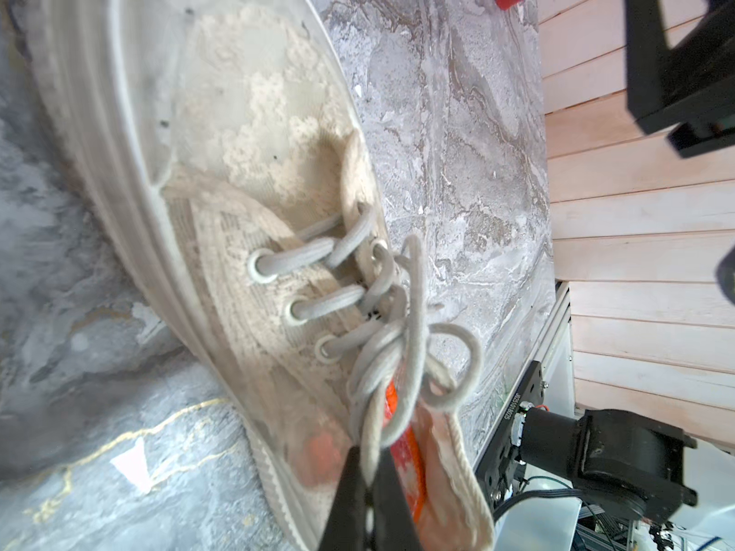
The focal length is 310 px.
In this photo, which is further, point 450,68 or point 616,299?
point 616,299

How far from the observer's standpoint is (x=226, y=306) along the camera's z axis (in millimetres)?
85

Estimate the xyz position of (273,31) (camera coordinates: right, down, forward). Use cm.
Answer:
(-3.0, -7.3, 10.0)

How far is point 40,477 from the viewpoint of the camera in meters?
0.091

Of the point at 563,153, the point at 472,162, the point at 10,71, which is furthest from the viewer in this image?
the point at 563,153

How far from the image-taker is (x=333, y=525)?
0.063 meters

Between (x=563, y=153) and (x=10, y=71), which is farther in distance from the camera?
(x=563, y=153)

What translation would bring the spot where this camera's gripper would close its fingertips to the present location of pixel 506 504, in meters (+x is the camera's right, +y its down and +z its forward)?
(0.163, 0.199, 0.261)

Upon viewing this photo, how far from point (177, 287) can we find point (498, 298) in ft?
1.055

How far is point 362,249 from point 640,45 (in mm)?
153

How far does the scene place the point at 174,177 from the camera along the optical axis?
8.3cm

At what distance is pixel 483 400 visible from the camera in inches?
12.58

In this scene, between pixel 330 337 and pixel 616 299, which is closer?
pixel 330 337

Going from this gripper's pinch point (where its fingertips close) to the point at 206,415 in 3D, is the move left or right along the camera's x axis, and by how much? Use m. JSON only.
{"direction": "left", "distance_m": 0.066}

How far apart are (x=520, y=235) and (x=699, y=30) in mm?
256

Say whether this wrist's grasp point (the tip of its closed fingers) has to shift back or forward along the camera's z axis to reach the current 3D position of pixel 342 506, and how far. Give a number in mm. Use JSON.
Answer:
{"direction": "back", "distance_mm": 26}

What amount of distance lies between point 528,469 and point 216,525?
1.381 ft

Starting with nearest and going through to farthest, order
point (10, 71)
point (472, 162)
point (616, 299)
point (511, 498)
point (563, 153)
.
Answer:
point (10, 71) < point (472, 162) < point (511, 498) < point (563, 153) < point (616, 299)

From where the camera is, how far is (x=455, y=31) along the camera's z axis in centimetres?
25.4

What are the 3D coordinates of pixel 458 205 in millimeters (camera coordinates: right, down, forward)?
(78, -56, 268)

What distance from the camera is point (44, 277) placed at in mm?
91

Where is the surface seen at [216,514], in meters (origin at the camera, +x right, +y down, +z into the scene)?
(-0.064, 0.095, 0.128)

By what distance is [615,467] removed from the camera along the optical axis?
285 millimetres

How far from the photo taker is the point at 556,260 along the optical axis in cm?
57.5

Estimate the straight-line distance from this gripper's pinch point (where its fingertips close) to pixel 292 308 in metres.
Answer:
0.049

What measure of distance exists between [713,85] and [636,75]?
27 mm

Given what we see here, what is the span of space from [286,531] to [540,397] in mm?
419
